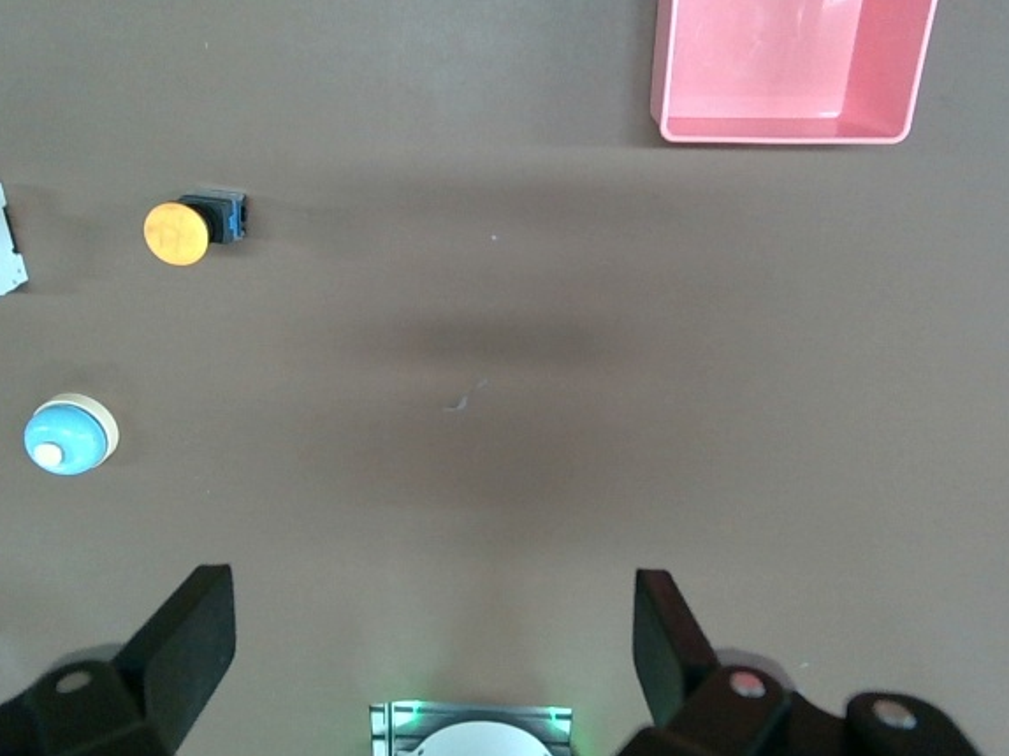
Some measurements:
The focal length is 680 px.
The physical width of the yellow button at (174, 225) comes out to 39 millimetres.
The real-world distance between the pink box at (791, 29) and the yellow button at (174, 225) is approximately 410 millimetres.
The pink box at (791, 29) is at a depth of 435 millimetres.
